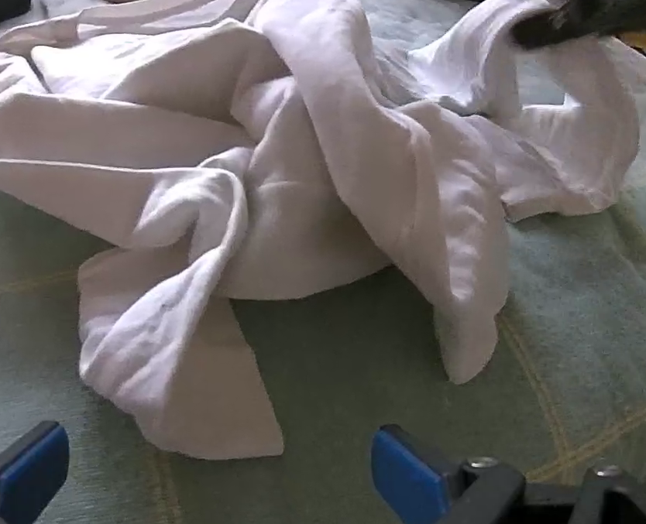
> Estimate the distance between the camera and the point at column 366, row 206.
Close to 7.8 in.
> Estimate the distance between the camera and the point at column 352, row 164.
Close to 7.9 in.
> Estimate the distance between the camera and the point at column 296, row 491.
Close to 7.3 in.
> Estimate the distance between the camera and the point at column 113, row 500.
Close to 6.6 in.
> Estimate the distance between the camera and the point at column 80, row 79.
Close to 12.2 in.
